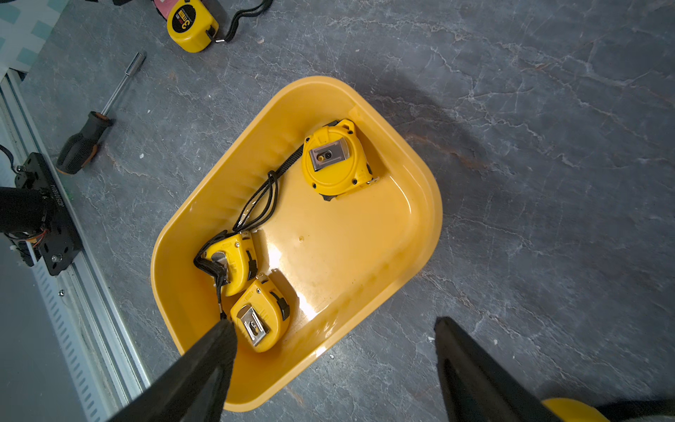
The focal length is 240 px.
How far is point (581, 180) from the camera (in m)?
0.180
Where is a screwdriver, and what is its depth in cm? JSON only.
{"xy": [81, 147], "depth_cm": 33.3}
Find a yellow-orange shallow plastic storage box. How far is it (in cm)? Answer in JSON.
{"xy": [341, 251], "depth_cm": 23.0}
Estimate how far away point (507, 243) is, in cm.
19.2
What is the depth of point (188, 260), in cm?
24.6
